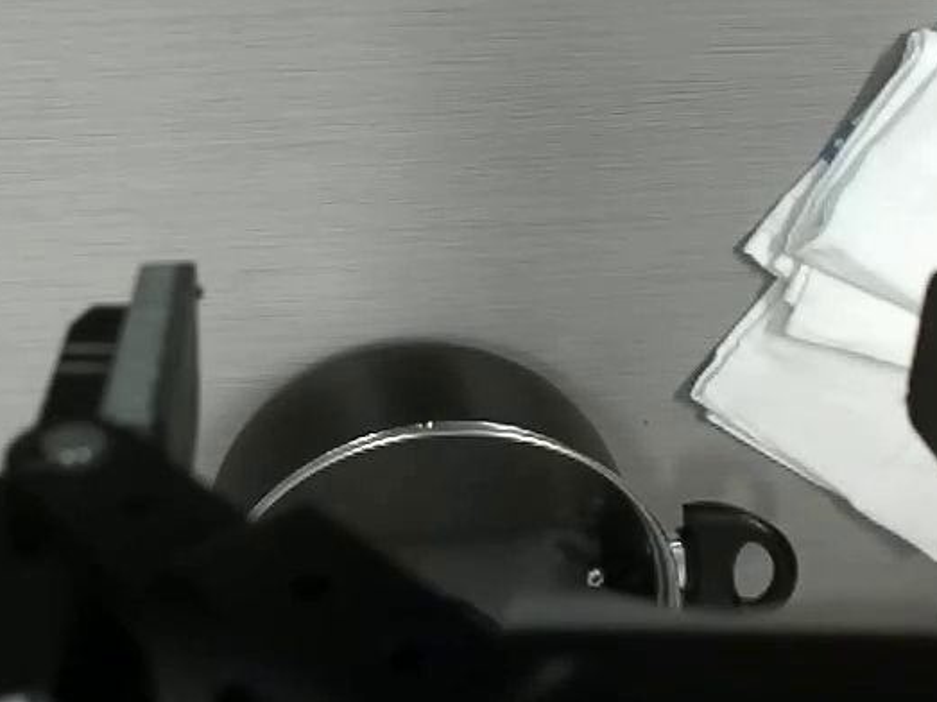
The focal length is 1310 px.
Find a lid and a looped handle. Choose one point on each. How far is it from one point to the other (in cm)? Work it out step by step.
Lid: pixel (497, 514), depth ≈ 66.8 cm
Looped handle: pixel (721, 527), depth ≈ 68.2 cm
Offset across the image ≈ 11.9 cm
Depth offset = 68.2 - 66.8 = 1.4 cm
Distance = √(offset across the image² + depth offset²) = √(11.9² + 1.4²) = 12.0 cm
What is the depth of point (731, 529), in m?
0.681
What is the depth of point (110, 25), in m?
0.670
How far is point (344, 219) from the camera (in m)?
0.723
